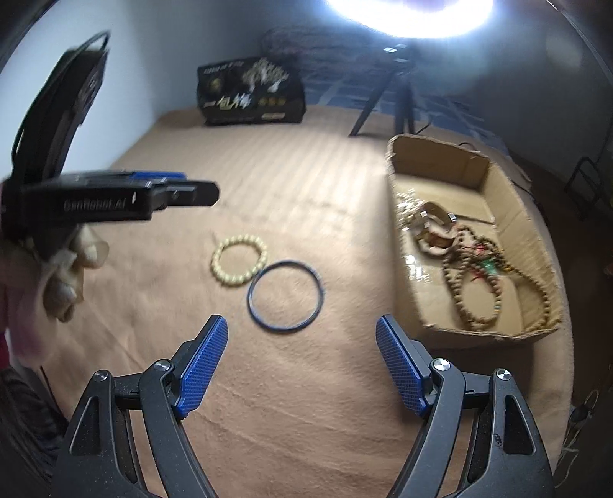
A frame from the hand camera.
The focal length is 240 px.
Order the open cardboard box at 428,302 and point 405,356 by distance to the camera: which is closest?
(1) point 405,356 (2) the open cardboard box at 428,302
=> (1) point 405,356
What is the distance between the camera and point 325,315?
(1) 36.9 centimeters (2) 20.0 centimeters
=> (2) 20.0 centimeters
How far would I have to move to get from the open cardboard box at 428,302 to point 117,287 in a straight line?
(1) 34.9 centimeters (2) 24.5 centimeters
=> (1) 34.9 centimeters
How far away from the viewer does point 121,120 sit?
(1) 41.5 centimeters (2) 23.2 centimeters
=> (1) 41.5 centimeters
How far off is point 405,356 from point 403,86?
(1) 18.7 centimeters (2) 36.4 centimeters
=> (2) 36.4 centimeters
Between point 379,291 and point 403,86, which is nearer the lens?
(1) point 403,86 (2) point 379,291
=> (2) point 379,291
